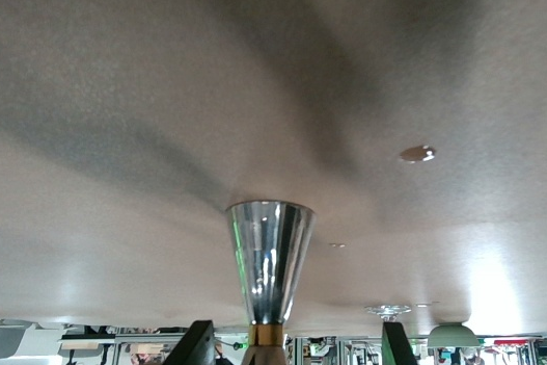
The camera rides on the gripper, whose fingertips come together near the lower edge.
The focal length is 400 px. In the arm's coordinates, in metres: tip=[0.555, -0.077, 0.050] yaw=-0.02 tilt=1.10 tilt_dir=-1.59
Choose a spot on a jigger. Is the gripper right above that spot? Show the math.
Jigger: at (269, 260)
Where the gripper would land: (296, 354)
Offset right in the image ≈ -0.010 m
Offset up in the image ≈ 0.008 m
Image right, in the arm's axes = (cos(yaw), sin(yaw)) = (cos(-0.02), sin(-0.02)) = (1.000, -0.020)
Image up, in the arm's axes = (-sin(yaw), cos(yaw)) = (0.020, 1.000)
Move = offset right * image right + offset up * image up = -0.010 * (1.000, -0.020) + 0.008 * (0.020, 1.000) = (-0.010, 0.008) m
New position = tip + move = (0.555, -0.077) + (-0.010, 0.008) = (0.545, -0.069) m
Length of the move = sqrt((-0.010)^2 + 0.008^2) = 0.013 m
Lined up (within 0.02 m)? 0.013 < 0.02, so yes
